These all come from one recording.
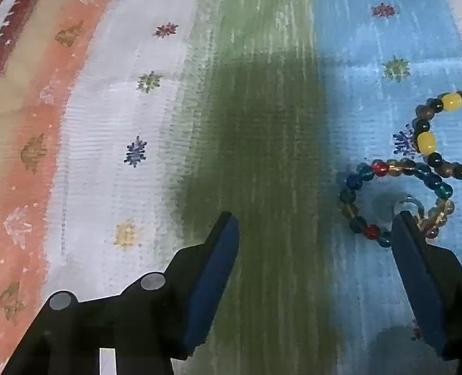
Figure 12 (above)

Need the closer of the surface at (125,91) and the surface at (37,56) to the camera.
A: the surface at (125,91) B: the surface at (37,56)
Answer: A: the surface at (125,91)
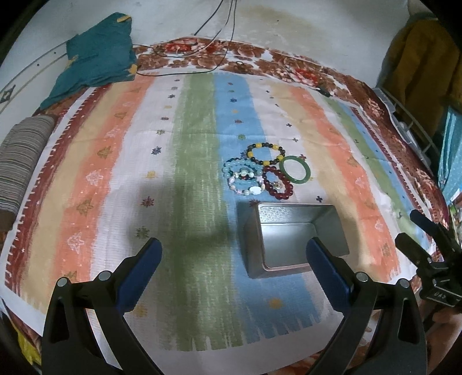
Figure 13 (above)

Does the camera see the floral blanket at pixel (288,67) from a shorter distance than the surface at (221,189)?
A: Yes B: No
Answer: B: No
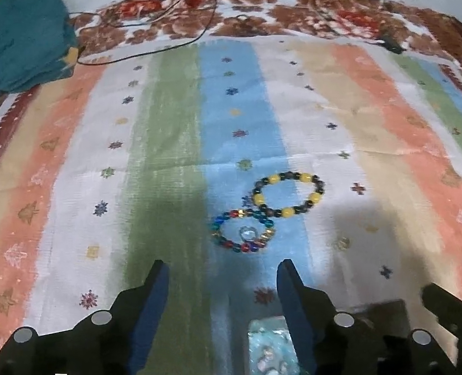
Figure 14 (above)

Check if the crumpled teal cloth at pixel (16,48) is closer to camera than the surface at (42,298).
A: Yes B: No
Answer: B: No
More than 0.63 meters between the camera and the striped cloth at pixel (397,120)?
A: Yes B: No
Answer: B: No
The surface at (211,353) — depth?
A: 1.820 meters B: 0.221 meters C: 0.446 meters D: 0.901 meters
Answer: B: 0.221 meters
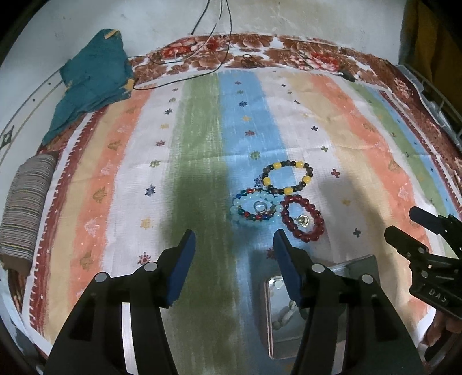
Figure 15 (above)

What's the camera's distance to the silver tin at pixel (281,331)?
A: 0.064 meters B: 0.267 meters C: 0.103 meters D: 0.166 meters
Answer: D: 0.166 meters
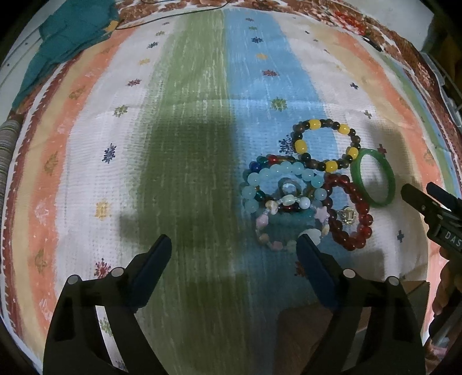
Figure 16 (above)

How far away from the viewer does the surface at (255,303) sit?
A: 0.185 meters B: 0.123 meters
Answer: B: 0.123 meters
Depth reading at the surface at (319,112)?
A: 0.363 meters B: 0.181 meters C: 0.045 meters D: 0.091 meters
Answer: B: 0.181 meters
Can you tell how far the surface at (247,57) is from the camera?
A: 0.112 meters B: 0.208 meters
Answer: B: 0.208 meters
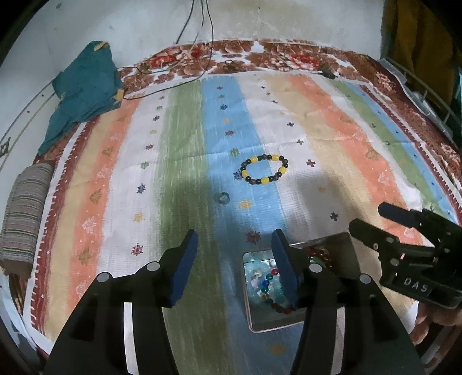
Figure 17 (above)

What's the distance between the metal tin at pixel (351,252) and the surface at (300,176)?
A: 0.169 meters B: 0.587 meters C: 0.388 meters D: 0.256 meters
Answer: A: 0.169 meters
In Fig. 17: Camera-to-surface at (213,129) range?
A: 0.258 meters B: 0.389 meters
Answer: B: 0.389 meters
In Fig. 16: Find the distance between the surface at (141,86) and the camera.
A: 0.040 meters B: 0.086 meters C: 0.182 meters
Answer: C: 0.182 meters
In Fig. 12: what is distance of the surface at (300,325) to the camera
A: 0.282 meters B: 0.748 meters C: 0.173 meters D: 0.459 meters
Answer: C: 0.173 meters
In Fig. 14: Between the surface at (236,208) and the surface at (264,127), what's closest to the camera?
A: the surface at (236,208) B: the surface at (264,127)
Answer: A: the surface at (236,208)
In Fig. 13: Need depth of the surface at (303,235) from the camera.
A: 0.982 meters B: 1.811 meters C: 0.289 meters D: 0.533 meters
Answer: C: 0.289 meters
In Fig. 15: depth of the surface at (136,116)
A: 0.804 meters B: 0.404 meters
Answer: B: 0.404 meters
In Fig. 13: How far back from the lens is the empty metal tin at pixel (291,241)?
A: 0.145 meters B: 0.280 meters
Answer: B: 0.280 meters
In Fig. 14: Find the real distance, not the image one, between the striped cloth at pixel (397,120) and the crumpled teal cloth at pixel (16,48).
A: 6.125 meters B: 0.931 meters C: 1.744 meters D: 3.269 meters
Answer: B: 0.931 meters
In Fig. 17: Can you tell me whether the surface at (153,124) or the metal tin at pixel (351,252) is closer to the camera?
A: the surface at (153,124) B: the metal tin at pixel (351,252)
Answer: B: the metal tin at pixel (351,252)
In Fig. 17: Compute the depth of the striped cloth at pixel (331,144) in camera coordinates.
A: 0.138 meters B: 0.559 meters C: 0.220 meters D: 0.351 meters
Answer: D: 0.351 meters
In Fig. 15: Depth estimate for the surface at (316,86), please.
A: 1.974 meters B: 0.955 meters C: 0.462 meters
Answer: C: 0.462 meters
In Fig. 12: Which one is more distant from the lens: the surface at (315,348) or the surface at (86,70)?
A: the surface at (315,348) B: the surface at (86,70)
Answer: B: the surface at (86,70)
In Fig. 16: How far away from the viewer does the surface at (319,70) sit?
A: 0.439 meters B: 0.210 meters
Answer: B: 0.210 meters
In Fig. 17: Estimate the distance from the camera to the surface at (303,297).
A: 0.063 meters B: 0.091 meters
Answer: A: 0.063 meters
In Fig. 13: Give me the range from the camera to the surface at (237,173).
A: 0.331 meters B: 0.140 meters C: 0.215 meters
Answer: A: 0.331 meters
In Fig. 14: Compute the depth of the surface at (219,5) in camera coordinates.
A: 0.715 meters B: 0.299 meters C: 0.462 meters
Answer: A: 0.715 meters
